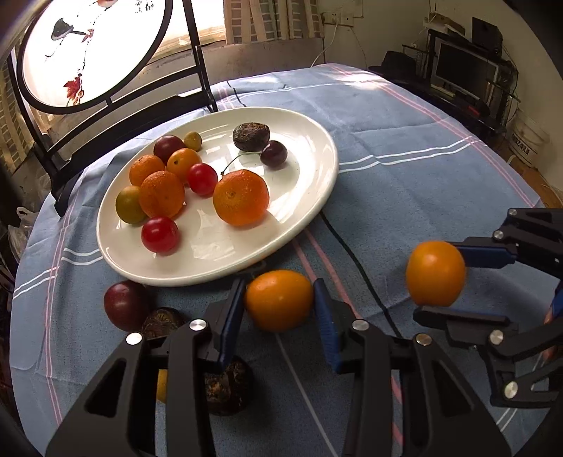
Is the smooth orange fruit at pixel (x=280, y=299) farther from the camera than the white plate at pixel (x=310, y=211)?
No.

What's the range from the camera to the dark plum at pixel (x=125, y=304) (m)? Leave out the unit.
0.114

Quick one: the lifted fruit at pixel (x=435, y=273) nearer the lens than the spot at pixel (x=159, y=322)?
Yes.

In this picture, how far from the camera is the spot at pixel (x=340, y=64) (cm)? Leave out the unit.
51.6

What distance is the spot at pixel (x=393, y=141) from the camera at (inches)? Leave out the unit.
9.8

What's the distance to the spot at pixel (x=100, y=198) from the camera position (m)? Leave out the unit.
0.231

